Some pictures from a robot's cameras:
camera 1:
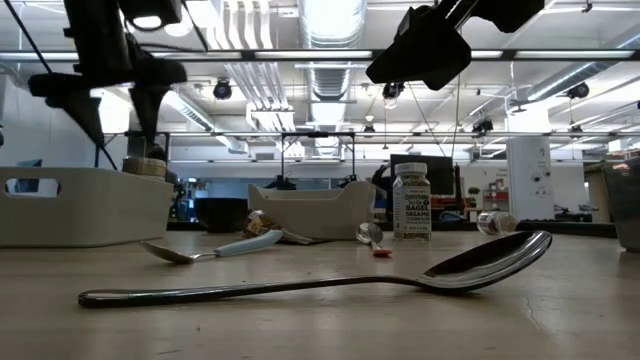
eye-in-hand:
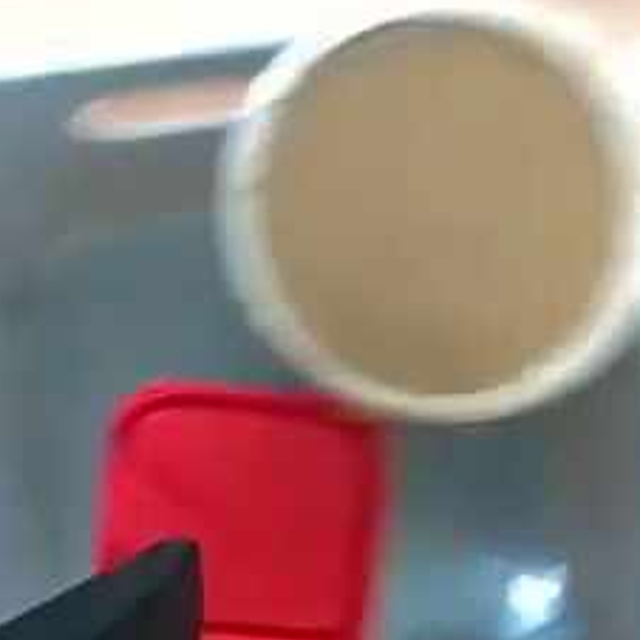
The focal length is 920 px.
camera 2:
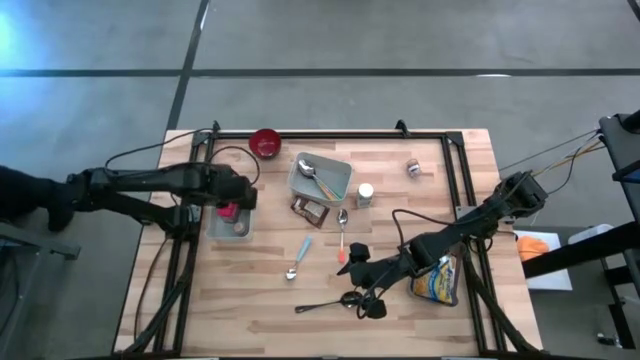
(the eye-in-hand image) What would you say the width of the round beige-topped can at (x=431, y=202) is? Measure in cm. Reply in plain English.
The real width of the round beige-topped can at (x=431, y=202) is roughly 6 centimeters.
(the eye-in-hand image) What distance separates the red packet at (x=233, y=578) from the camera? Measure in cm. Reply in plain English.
The estimated depth of the red packet at (x=233, y=578) from the camera is 15 centimeters.
